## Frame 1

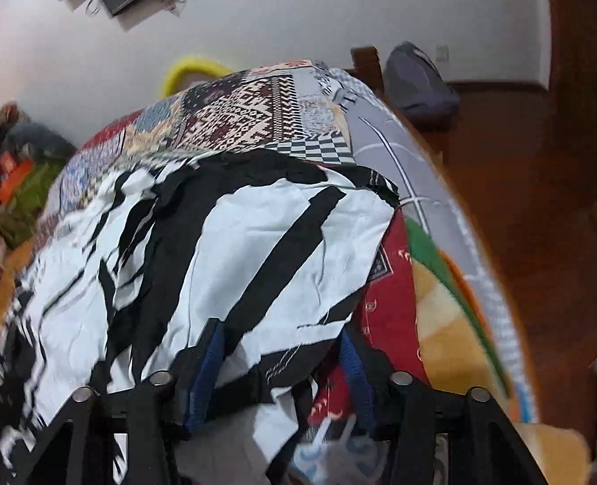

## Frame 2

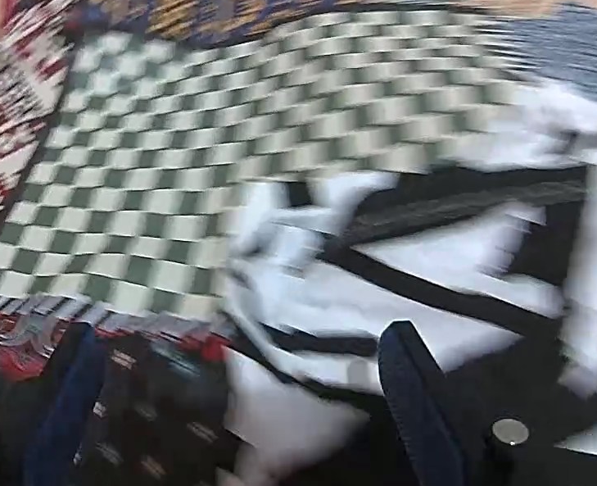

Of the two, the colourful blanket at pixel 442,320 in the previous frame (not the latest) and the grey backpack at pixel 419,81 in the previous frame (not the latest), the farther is the grey backpack.
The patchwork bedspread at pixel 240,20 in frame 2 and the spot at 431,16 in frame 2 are 129 millimeters apart.
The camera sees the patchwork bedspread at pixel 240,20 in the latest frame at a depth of 318 millimeters.
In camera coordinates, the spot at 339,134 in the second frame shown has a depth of 233 millimeters.
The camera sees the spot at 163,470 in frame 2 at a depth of 162 millimeters.
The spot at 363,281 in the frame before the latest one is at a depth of 109 millimeters.
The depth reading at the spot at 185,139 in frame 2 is 270 millimeters.
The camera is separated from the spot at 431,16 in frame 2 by 274 millimeters.
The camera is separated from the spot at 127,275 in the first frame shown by 157 millimeters.
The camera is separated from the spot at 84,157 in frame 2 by 262 millimeters.
